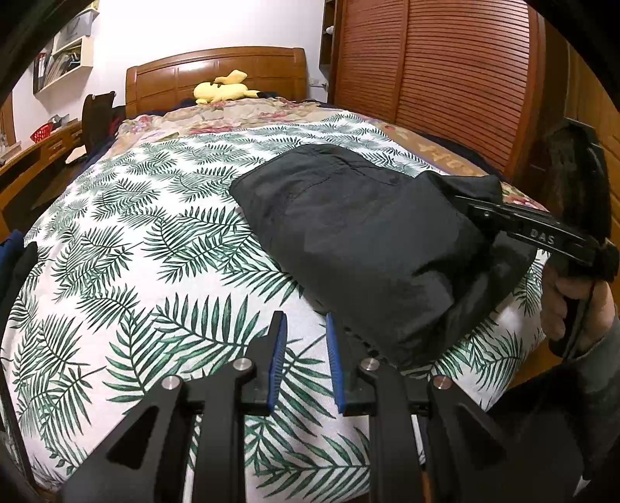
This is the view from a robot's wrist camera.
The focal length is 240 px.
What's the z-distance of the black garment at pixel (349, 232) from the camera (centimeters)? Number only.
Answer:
19.2
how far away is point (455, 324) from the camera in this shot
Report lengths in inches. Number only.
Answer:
6.1
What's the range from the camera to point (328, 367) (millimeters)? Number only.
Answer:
168
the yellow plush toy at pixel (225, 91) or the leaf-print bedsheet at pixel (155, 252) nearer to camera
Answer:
leaf-print bedsheet
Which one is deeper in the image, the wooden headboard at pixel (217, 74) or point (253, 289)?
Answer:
wooden headboard at pixel (217, 74)
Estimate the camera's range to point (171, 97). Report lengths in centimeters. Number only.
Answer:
121.9
